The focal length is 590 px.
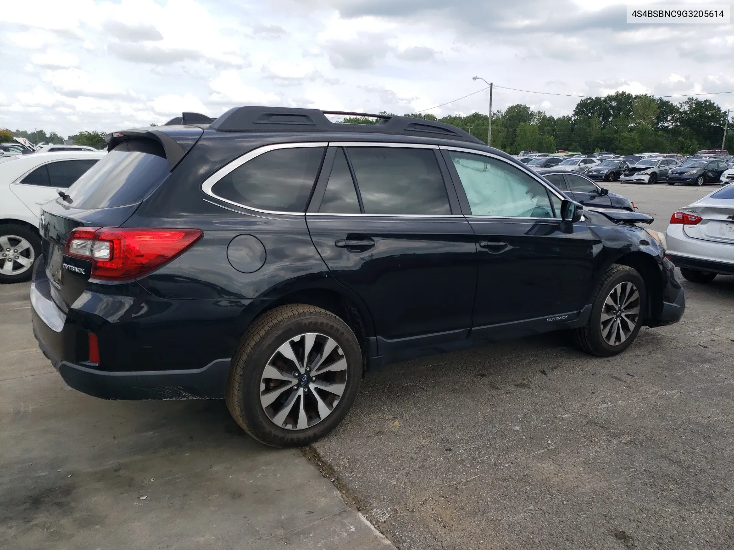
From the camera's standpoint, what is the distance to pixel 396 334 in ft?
12.0

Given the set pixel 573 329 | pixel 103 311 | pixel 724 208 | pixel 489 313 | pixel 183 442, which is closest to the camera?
pixel 103 311

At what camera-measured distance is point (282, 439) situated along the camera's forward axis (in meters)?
3.28

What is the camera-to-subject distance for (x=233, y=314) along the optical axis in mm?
3018

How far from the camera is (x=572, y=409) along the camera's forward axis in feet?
12.8

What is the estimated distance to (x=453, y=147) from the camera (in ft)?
13.1

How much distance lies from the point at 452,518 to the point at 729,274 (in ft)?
18.7

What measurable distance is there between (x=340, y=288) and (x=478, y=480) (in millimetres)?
1258

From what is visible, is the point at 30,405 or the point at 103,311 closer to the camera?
the point at 103,311

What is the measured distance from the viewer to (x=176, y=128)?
3373 mm

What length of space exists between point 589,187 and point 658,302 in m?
7.44

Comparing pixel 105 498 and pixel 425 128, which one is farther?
pixel 425 128

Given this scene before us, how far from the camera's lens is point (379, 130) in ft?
12.5

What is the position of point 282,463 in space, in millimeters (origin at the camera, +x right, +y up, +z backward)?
(-461, -1027, -3219)

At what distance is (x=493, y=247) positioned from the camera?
3943 mm

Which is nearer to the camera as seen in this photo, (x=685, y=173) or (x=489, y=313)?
(x=489, y=313)

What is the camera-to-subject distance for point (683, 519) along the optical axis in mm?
2730

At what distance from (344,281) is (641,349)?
3.15 meters

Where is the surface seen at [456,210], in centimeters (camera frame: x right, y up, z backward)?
(58, 42, -386)

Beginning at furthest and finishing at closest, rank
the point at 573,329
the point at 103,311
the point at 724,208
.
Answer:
the point at 724,208, the point at 573,329, the point at 103,311

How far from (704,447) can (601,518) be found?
1.10 metres

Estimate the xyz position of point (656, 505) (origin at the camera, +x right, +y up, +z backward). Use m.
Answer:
(1.39, -1.11, -2.83)

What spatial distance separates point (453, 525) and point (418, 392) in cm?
153
